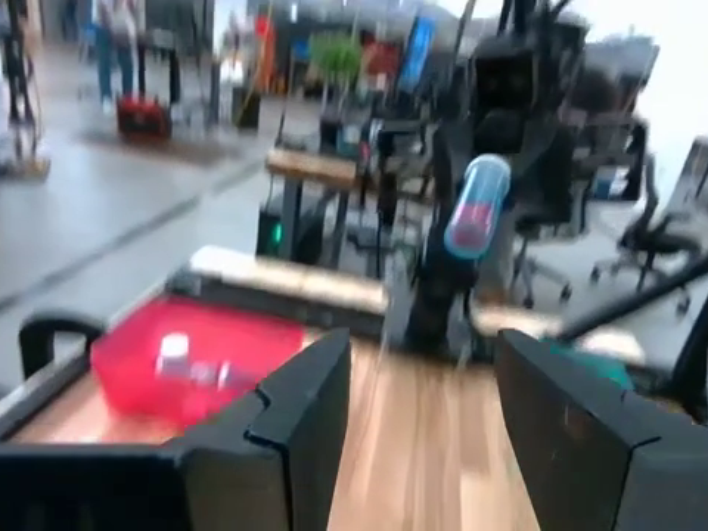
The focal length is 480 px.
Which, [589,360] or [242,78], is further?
[242,78]

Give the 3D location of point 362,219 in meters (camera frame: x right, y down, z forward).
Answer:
(0.057, -0.298, 3.077)

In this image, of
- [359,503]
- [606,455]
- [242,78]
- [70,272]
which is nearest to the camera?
[606,455]

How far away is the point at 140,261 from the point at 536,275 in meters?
2.467

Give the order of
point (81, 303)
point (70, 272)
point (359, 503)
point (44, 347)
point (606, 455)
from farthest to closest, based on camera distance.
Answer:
point (70, 272)
point (81, 303)
point (44, 347)
point (359, 503)
point (606, 455)

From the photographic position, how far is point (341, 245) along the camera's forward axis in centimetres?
292.8

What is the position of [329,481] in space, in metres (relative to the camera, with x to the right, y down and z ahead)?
(-0.004, 0.037, 0.081)

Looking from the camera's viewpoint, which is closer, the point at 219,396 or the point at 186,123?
the point at 219,396

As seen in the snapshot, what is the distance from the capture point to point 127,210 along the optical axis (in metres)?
3.406

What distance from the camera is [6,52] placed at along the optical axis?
3.637 meters

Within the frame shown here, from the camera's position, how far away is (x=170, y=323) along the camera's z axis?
57.9cm

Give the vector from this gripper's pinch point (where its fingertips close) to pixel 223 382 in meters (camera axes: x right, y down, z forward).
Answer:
(-0.160, 0.109, 0.425)

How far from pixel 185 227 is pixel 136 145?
2265 mm

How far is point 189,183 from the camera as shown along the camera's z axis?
4154 mm

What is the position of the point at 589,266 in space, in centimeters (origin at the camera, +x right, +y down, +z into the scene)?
(176.0, 0.5, 344.5)

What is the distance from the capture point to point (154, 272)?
2.659 metres

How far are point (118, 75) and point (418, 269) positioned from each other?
5.705m

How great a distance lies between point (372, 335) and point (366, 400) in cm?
12.8

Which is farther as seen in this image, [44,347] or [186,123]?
[186,123]

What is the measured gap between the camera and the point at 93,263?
2.659 metres

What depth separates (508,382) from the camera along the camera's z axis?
9.4cm

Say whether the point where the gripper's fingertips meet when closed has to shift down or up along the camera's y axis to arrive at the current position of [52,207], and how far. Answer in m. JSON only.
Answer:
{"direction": "up", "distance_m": 0.404}

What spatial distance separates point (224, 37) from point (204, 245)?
288.7 centimetres

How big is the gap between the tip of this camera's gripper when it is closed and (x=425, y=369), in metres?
0.543

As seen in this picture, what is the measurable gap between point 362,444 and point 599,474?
0.461 meters

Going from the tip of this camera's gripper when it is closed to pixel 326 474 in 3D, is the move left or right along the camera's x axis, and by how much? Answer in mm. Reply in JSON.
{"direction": "left", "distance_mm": 22}

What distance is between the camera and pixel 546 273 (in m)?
3.218
